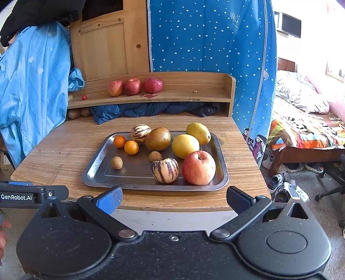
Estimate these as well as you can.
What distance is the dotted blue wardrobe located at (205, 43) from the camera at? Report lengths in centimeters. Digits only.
48.6

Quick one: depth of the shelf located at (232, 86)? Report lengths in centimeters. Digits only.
47.6

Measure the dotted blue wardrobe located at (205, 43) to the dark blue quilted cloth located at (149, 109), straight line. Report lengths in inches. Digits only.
12.6

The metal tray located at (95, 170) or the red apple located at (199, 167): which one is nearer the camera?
red apple

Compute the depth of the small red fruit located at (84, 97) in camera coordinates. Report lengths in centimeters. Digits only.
56.3

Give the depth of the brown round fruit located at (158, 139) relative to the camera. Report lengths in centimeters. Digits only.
36.6

